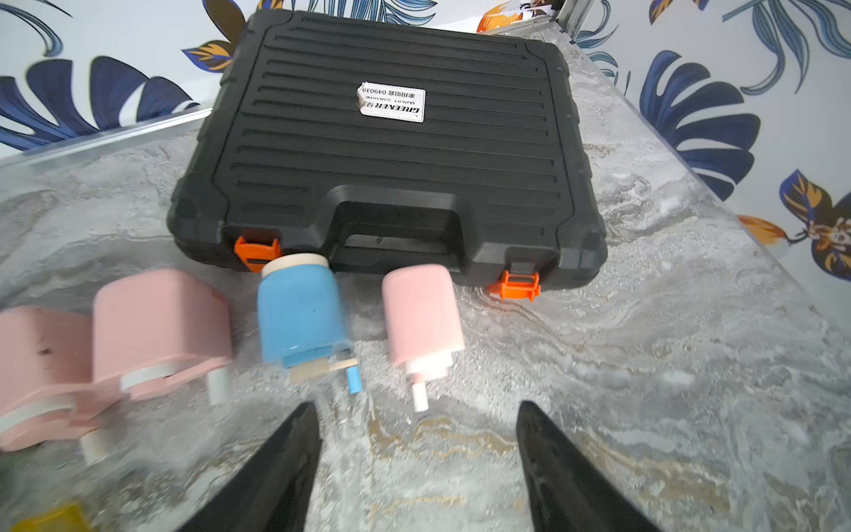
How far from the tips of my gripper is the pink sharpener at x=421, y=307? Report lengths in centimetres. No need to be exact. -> Around 12 cm to the pink sharpener at x=421, y=307.
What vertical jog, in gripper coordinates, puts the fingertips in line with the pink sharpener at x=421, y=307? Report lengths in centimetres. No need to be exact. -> Shift 4 cm down.
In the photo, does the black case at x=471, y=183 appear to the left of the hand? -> No.
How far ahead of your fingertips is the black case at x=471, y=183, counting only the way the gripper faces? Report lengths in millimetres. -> Looks like 192 mm.
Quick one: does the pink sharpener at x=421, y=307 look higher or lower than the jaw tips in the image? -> In the image, the pink sharpener at x=421, y=307 appears higher than the jaw tips.
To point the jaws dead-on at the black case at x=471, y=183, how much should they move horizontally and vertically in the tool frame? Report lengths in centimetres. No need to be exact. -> It's 4 cm right and 2 cm up in the gripper's frame.
